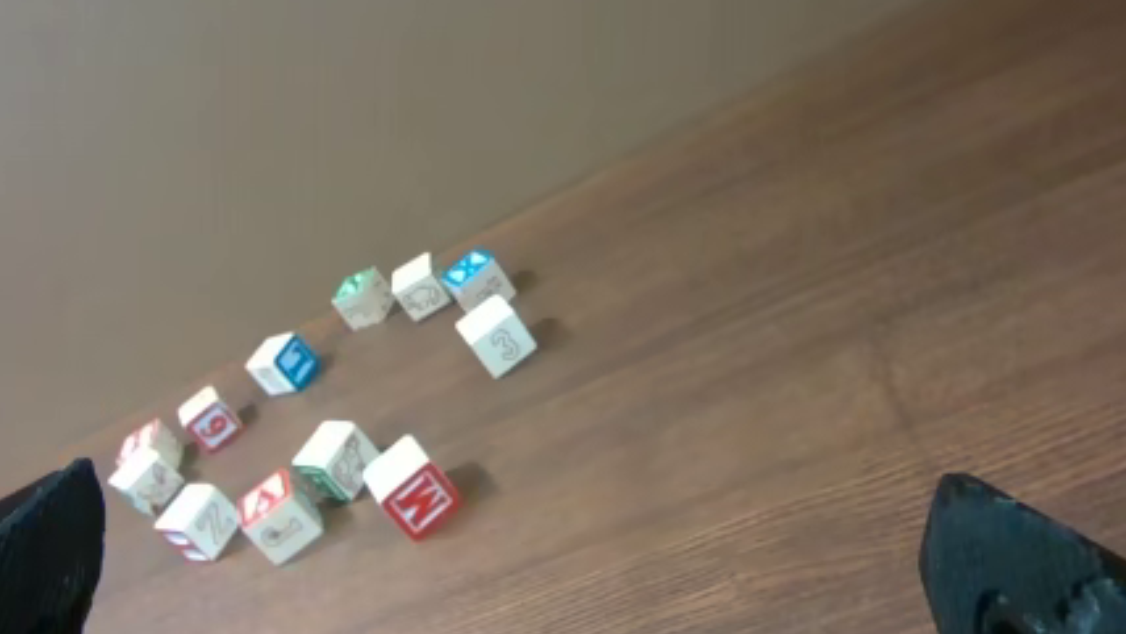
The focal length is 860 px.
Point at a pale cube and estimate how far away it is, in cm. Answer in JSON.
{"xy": [495, 332], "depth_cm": 45.8}
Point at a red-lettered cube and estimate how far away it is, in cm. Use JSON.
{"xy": [411, 490], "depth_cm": 38.5}
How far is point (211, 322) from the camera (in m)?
0.688
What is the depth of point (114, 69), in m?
0.601
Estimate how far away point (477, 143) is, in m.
0.620
